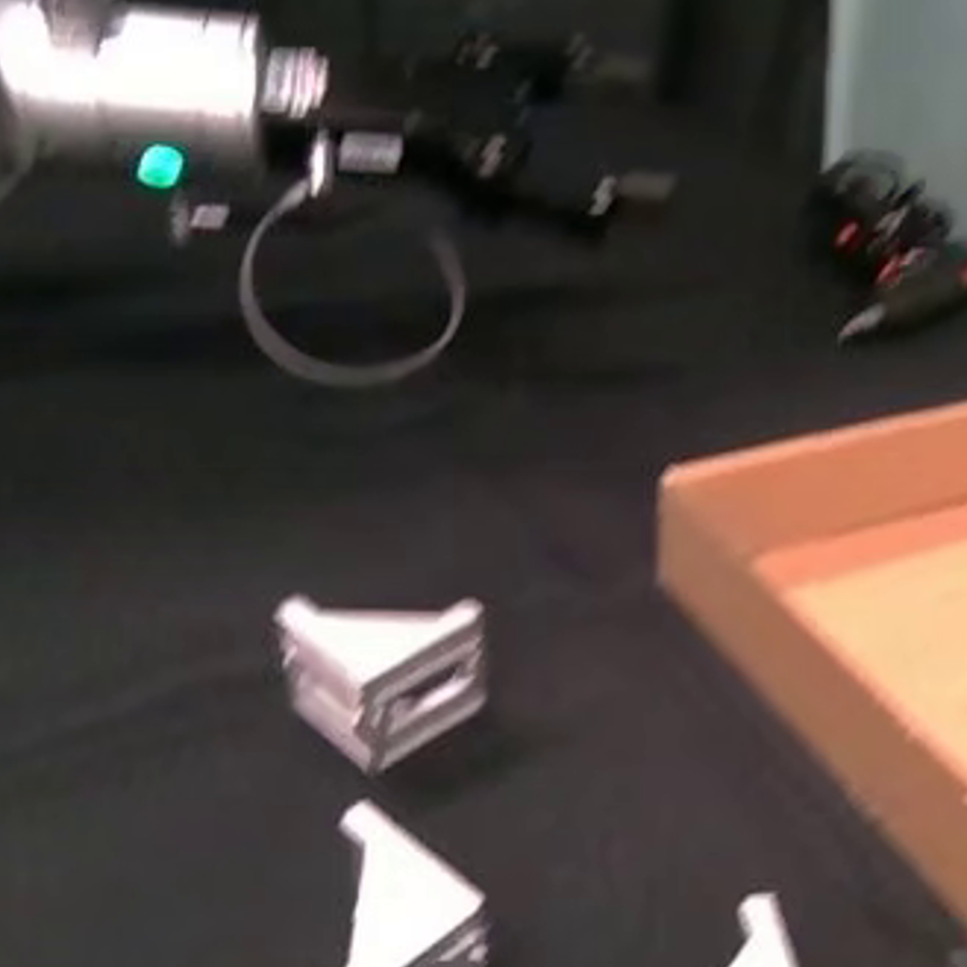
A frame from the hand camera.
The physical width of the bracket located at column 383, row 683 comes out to 5.4 centimetres.
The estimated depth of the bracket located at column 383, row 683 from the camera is 29.5 centimetres.
